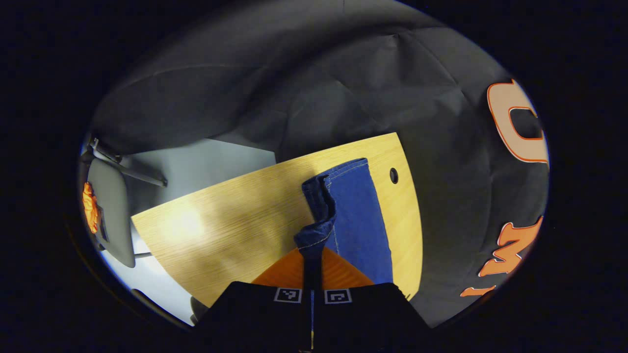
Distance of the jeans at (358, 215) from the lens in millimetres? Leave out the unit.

377

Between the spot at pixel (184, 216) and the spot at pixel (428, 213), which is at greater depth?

spot at pixel (428, 213)

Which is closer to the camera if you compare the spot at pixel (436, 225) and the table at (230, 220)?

table at (230, 220)

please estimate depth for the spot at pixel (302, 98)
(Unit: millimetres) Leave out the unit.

622

